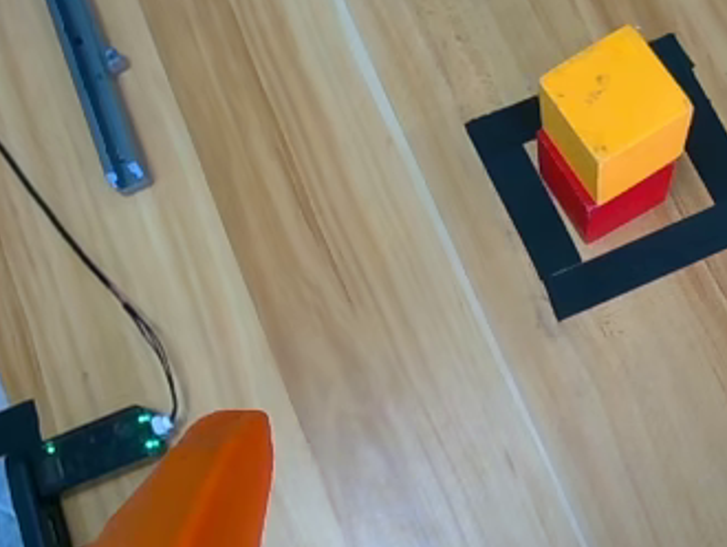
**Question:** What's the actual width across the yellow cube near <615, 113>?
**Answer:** 4.8 cm

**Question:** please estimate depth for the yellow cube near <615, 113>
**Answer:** 30.2 cm

